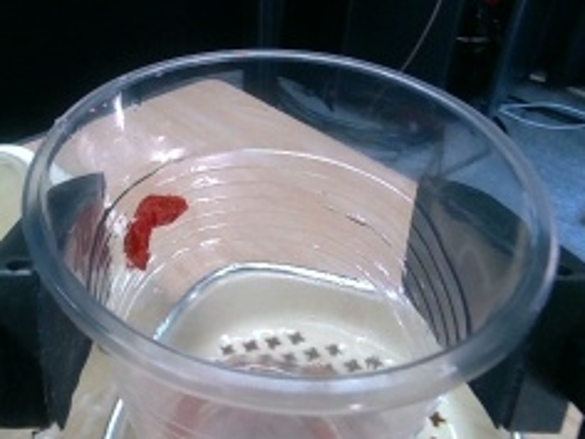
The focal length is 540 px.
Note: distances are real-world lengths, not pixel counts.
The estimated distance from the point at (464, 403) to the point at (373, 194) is 14 cm.
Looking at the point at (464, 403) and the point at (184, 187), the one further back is the point at (464, 403).
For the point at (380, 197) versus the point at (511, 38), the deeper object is the point at (511, 38).
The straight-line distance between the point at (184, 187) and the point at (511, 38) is 155 cm.
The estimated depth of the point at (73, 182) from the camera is 9 cm.
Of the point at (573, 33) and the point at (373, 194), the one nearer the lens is the point at (373, 194).
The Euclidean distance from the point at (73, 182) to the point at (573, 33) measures 226 cm.
